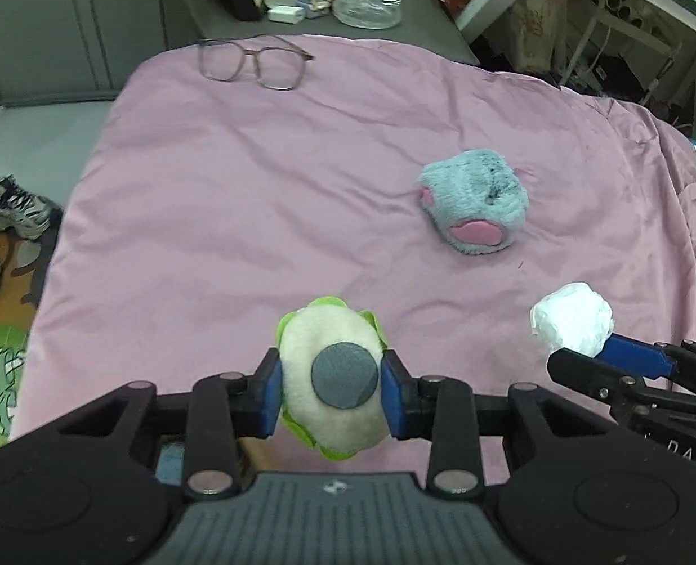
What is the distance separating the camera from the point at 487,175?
0.333 m

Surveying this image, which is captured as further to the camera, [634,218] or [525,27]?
[525,27]

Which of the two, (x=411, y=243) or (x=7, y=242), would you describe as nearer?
(x=411, y=243)

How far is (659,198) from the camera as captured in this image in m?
0.437

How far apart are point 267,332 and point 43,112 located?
1.294 meters

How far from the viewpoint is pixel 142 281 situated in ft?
1.024

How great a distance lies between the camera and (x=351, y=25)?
59.0cm

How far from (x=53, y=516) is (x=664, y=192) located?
62.3cm

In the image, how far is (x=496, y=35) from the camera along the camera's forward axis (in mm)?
838

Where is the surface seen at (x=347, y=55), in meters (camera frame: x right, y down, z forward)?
(0.001, -0.280, 0.466)

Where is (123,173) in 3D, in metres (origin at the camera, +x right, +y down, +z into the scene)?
(-0.217, -0.103, 0.354)

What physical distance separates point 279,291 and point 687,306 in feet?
1.387

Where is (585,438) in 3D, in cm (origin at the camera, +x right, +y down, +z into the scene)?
(4.6, 3.1, 6.8)

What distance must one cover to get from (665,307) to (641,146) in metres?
0.261

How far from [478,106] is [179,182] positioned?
345mm

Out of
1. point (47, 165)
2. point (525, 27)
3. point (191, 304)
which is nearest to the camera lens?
point (191, 304)

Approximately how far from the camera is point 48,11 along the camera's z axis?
0.757 m

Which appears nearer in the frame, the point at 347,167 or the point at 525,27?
the point at 347,167

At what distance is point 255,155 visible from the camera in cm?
37.8

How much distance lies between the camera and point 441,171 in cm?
34.5

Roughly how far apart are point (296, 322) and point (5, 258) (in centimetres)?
101.2

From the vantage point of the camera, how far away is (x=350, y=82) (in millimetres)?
448

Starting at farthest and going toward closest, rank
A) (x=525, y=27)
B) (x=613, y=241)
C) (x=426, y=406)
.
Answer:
1. (x=525, y=27)
2. (x=613, y=241)
3. (x=426, y=406)
